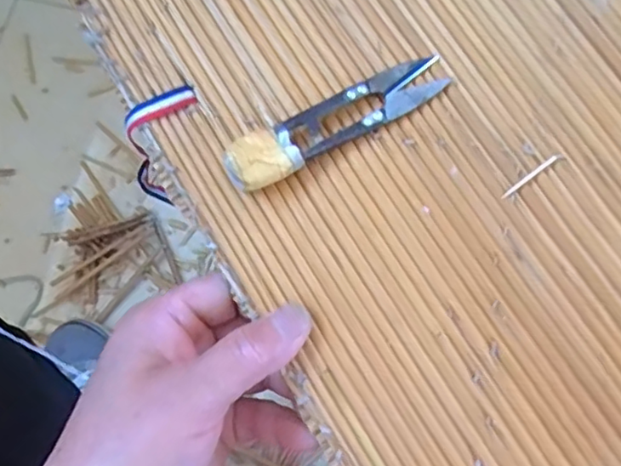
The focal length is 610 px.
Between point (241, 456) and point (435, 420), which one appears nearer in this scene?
point (435, 420)

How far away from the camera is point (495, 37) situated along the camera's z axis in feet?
0.898

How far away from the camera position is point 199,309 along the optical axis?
246 mm

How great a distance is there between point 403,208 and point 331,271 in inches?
1.57

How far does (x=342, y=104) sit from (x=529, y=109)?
0.082 metres

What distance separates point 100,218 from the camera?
27.97 inches

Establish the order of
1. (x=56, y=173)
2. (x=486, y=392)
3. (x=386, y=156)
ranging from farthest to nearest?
(x=56, y=173), (x=386, y=156), (x=486, y=392)

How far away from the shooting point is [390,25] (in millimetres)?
274

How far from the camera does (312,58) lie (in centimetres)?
27.1

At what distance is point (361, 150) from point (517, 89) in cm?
7.4

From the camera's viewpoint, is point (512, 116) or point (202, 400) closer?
point (202, 400)

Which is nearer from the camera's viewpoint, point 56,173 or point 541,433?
point 541,433

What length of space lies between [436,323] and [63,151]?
0.614 m

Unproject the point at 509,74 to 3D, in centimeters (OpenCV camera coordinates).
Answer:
(8.7, -7.0, 27.0)

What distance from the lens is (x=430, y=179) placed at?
0.843ft

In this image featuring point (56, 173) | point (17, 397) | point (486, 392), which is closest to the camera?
point (486, 392)

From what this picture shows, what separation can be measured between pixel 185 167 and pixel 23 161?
21.96 inches

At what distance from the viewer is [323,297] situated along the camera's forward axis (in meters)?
0.246

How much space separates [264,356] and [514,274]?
105mm

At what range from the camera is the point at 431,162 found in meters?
0.259

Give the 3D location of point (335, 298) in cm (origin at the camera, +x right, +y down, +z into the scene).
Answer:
(1.0, 2.6, 24.6)

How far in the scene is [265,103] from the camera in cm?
26.5

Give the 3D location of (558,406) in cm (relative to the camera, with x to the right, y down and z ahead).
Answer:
(9.4, 6.6, 23.3)
